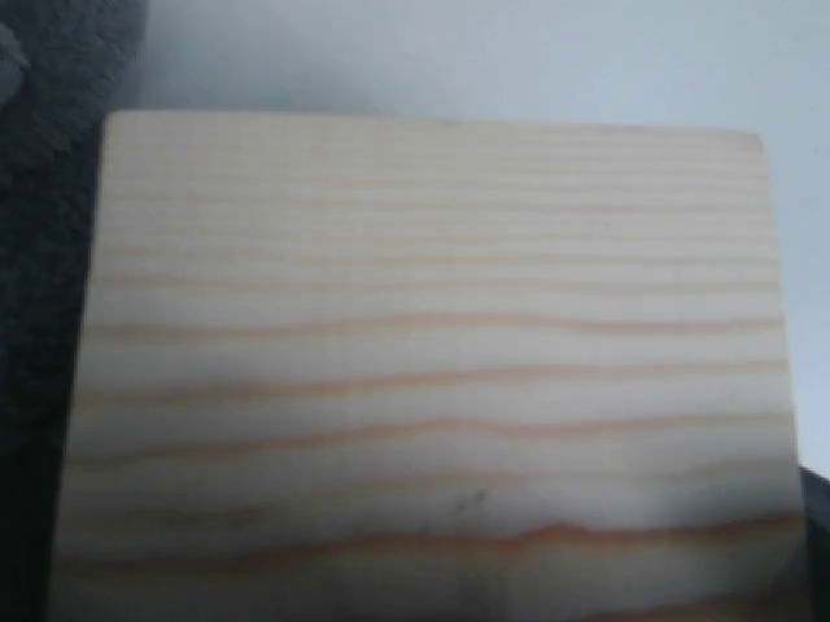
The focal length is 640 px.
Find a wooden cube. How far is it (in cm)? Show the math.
Position in the image: (415, 364)
Endpoints: (78, 366), (787, 366)
Apparent size = 787 − 78 = 709 px
Physical size ≈ 7.3 cm
Distance = focal length × physical size ÷ apparent size = 640 × 7.3 ÷ 709 = 6.6 cm
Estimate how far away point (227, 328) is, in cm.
6.3
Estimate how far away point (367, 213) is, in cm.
6.8
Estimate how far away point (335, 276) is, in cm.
6.6
